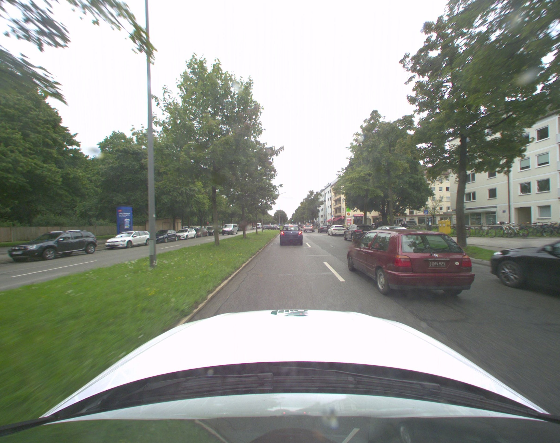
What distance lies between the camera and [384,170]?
18.9 m

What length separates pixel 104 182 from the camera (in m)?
26.4

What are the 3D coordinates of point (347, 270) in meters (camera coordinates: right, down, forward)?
(2.19, 1.57, 7.27)

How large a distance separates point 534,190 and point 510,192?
9.25 ft

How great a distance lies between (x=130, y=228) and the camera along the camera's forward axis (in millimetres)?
24295

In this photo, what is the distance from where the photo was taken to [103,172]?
87.8 feet

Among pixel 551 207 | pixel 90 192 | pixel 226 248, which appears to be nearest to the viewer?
pixel 226 248

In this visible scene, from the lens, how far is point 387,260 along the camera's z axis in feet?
14.8

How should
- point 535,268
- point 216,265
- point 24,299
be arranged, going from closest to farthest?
point 24,299 → point 535,268 → point 216,265

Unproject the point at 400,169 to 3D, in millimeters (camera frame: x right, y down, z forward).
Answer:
(9857, -4153, 18179)

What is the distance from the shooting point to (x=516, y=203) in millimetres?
27875

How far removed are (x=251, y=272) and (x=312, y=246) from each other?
342 inches

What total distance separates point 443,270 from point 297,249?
10.4m

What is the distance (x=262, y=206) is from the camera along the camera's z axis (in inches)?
1155

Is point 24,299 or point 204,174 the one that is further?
point 204,174

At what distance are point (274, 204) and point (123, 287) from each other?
25660mm

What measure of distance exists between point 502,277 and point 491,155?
1055cm

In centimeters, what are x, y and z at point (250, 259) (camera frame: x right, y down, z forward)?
(-121, 157, 953)

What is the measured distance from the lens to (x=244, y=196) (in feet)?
58.6

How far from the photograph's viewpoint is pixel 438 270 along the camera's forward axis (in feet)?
12.4

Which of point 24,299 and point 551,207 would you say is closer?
point 24,299

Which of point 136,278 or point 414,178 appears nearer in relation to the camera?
point 136,278

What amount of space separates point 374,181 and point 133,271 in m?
18.6
